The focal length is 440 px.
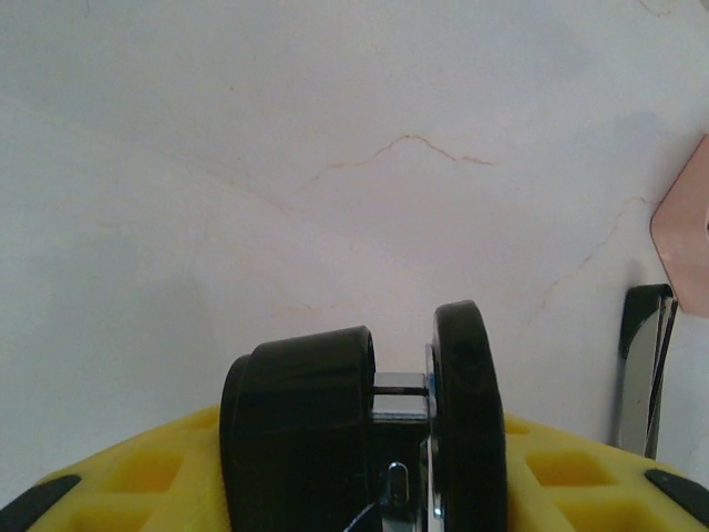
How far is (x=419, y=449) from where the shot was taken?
0.228 feet

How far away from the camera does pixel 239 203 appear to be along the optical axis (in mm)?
198

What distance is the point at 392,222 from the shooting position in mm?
241

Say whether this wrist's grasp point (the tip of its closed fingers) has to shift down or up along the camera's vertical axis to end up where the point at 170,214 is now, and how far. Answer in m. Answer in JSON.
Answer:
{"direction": "up", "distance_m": 0.056}

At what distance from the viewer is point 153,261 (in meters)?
0.180

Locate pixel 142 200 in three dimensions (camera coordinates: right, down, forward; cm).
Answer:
(-8.7, -2.7, 17.7)

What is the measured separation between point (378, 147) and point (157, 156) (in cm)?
11.1

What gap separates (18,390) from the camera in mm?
157

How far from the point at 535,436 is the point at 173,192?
16.5 centimetres

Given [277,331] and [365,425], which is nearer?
[365,425]

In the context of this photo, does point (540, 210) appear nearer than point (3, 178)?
No

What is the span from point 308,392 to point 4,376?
146 mm

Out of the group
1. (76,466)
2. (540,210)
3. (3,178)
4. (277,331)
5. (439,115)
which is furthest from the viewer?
(540,210)

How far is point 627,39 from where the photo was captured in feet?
1.183

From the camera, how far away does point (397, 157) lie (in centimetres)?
24.2

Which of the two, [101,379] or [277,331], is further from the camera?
[277,331]

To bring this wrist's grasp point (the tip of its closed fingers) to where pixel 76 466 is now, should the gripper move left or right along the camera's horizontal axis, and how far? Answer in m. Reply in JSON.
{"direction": "left", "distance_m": 0.045}

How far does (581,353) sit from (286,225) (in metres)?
0.253

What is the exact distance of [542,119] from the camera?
30.6 centimetres

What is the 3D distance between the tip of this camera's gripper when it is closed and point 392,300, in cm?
15.0

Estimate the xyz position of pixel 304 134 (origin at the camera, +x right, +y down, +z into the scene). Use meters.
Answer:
(-0.025, -0.064, 0.214)

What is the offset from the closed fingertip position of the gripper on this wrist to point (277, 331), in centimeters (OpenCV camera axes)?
(-3.8, -0.3, 11.4)

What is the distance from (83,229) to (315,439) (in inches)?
5.74

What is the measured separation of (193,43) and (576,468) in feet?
0.669

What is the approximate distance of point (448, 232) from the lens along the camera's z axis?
0.261 meters

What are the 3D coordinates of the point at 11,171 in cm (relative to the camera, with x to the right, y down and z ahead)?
(-12.4, -3.4, 15.6)

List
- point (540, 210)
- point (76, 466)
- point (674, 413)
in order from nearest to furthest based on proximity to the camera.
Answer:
point (76, 466), point (540, 210), point (674, 413)
